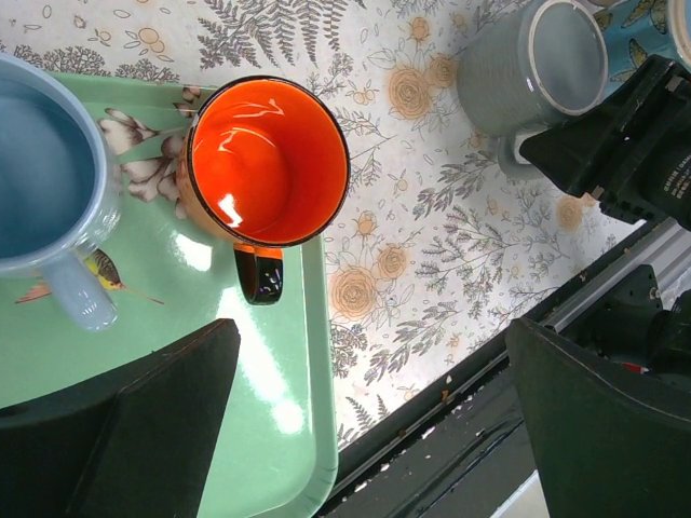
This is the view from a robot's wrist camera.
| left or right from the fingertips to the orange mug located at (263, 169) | left |
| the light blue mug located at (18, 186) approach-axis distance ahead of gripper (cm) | 11.6 |
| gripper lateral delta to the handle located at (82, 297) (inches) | left 5.3 |
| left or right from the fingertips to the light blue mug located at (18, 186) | left |
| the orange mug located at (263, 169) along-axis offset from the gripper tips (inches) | 6.8 |
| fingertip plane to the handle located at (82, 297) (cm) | 4.2 |
